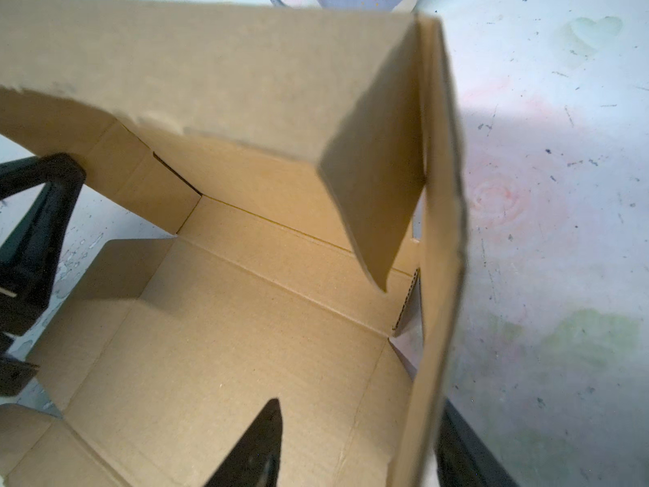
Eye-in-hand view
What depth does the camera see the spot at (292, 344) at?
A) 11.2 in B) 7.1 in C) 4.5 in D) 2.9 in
B) 7.1 in
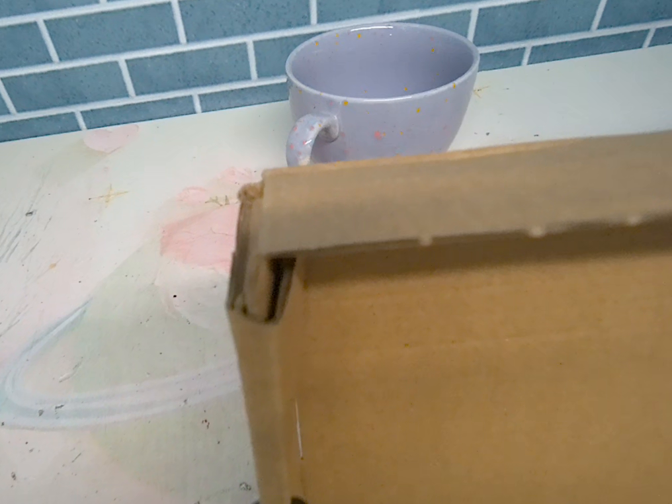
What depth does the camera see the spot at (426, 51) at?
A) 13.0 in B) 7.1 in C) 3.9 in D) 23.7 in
A) 13.0 in
